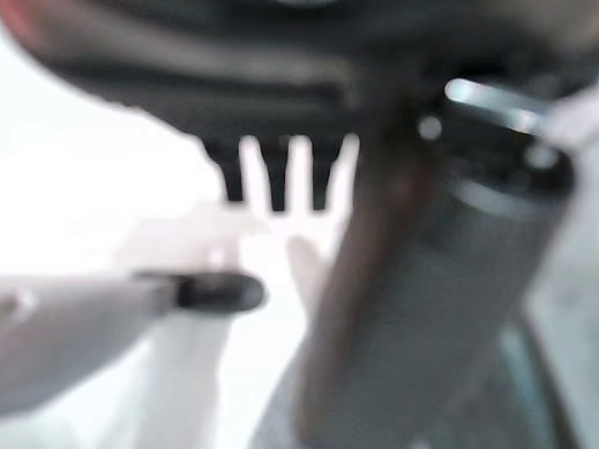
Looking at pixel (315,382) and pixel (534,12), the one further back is pixel (315,382).
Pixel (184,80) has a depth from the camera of two inches.
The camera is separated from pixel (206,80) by two inches.
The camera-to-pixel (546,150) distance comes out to two inches.
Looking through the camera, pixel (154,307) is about fifteen inches away.
